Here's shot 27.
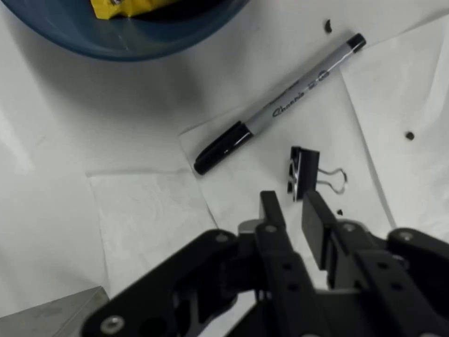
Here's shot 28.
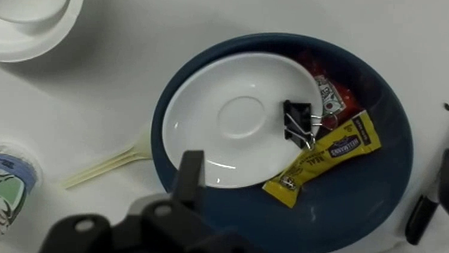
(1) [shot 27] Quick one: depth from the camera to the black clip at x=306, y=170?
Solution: 23 centimetres.
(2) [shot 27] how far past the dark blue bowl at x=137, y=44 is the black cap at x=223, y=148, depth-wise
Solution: Just about 5 centimetres.
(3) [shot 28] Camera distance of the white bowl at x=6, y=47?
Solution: Close to 31 centimetres.
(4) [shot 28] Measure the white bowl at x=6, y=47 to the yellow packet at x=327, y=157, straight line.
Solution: 24 centimetres
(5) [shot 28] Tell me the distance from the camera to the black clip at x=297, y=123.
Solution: The black clip at x=297, y=123 sits about 32 centimetres away.
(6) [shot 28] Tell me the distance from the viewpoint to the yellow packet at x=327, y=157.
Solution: Approximately 33 centimetres.
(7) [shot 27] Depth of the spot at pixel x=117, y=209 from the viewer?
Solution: Roughly 27 centimetres from the viewpoint.
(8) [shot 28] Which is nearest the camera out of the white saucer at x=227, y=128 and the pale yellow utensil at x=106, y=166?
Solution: The white saucer sits closer.
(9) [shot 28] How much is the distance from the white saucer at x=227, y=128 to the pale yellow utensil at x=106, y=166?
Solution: 14 centimetres or so.
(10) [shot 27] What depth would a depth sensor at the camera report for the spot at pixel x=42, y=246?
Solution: The camera is 30 centimetres from the spot at pixel x=42, y=246.
